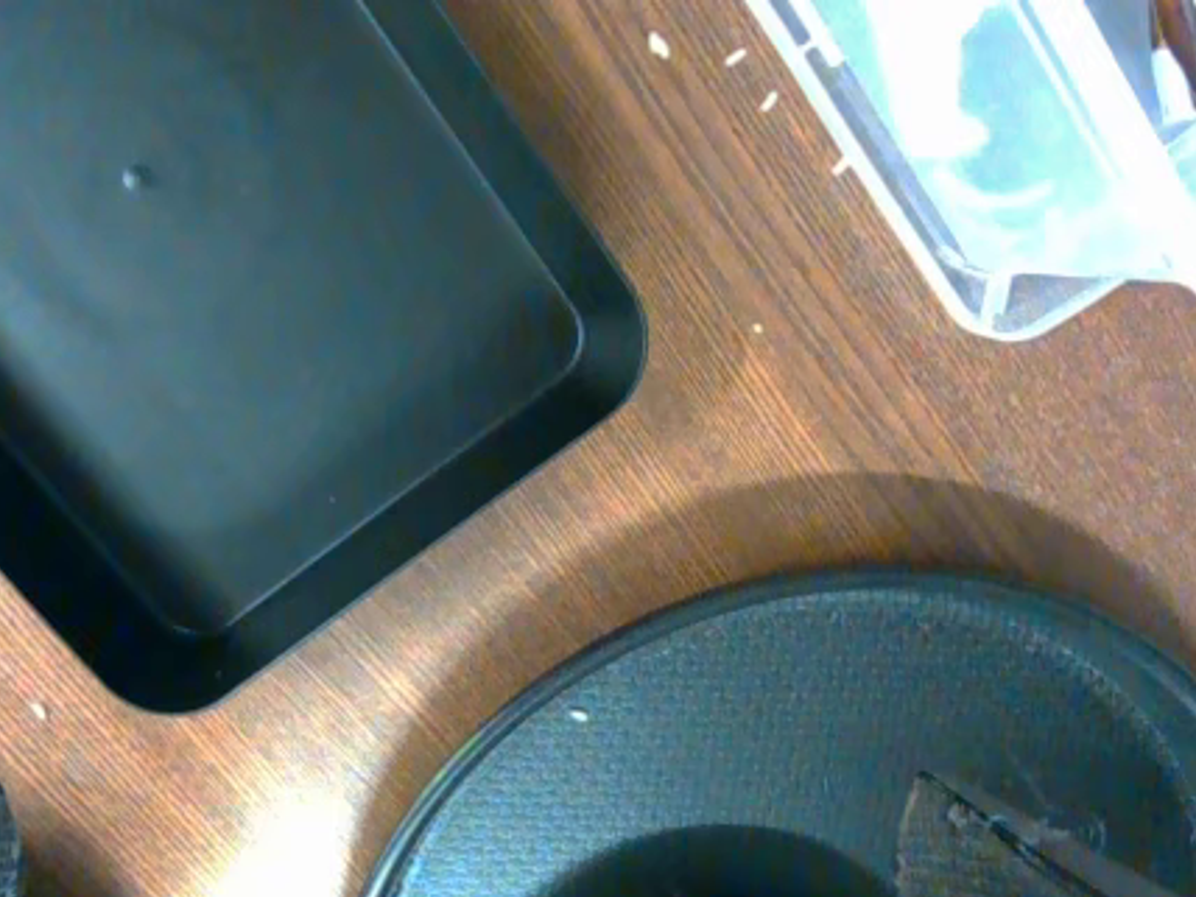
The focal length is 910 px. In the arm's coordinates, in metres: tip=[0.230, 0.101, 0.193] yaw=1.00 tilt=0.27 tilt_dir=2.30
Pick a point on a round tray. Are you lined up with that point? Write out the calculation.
Round tray: at (691, 772)
Where the gripper would land: (417, 486)
Gap right in the picture ≈ 0.099 m
Gap up in the picture ≈ -0.105 m
Picture right, in the arm's axes = (cos(yaw), sin(yaw)) = (cos(1.00), sin(1.00)) = (0.540, 0.841)
Picture up, in the arm's axes = (-sin(yaw), cos(yaw)) = (-0.841, 0.540)
Move = gap right × picture right + gap up × picture up = 0.099 × (0.540, 0.841) + (-0.105) × (-0.841, 0.540) = (0.142, 0.027) m
Goal = tip + move = (0.230, 0.101) + (0.142, 0.027) = (0.372, 0.128) m
Distance to move = √(0.142² + 0.027²) = 0.145 m
Lined up (within 0.02 m)? 0.145 ≥ 0.02, so no
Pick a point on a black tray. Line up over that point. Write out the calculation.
Black tray: at (169, 250)
Where the gripper would land: (417, 486)
Gap right in the picture ≈ -0.076 m
Gap up in the picture ≈ 0.074 m
Picture right, in the arm's axes = (cos(yaw), sin(yaw)) = (cos(1.00), sin(1.00)) = (0.540, 0.841)
Picture up, in the arm's axes = (-sin(yaw), cos(yaw)) = (-0.841, 0.540)
Move = gap right × picture right + gap up × picture up = -0.076 × (0.540, 0.841) + 0.074 × (-0.841, 0.540) = (-0.103, -0.024) m
Goal = tip + move = (0.230, 0.101) + (-0.103, -0.024) = (0.127, 0.077) m
Distance to move = √((-0.103)² + (-0.024)²) = 0.106 m
Lined up to begin with (within 0.02 m)? 0.106 ≥ 0.02, so no
